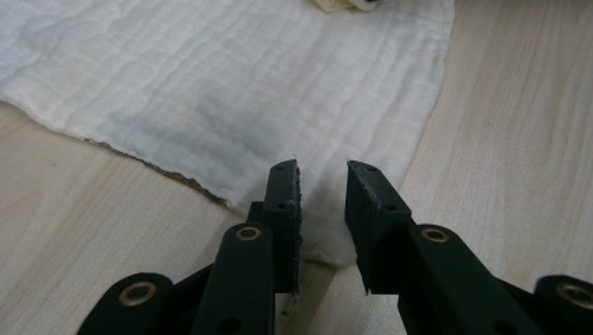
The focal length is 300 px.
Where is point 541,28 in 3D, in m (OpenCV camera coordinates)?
(0.129, -0.073, 0.159)

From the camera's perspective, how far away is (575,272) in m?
0.112

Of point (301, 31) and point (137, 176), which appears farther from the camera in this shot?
point (301, 31)

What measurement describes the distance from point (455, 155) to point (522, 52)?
0.075 m

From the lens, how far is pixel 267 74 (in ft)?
0.447

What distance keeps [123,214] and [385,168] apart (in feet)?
0.331

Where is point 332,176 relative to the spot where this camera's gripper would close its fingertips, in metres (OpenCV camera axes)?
(0.004, -0.004, 0.007)

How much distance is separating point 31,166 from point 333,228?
0.116 metres

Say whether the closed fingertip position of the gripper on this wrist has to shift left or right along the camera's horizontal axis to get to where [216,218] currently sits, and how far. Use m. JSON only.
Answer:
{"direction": "left", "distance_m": 0.039}

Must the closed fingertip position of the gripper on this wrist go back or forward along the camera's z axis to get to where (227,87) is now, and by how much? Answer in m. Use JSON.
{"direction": "forward", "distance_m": 0.019}

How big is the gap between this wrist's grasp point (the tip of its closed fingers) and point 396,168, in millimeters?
33

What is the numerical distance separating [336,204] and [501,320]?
0.073m

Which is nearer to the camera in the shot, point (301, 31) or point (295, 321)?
point (295, 321)

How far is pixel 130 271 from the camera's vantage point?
0.103m

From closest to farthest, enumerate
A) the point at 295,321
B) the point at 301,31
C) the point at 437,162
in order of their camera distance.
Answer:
the point at 295,321
the point at 437,162
the point at 301,31

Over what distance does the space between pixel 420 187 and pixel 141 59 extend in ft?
0.434

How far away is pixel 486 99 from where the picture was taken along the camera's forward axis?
0.456ft

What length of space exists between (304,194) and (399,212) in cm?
5.1

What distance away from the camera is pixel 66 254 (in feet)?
0.340

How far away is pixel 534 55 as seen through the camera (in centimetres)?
15.1

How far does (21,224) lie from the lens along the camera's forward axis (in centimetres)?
10.6

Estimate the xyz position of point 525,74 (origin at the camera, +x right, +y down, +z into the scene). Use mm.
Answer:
(111, -45, 146)

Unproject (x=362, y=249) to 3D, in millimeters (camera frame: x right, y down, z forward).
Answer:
(18, 22, 80)

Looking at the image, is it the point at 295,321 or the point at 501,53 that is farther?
the point at 501,53

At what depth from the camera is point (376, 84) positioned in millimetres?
138

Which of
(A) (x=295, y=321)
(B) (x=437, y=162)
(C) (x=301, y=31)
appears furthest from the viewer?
(C) (x=301, y=31)

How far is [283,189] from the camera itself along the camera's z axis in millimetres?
80
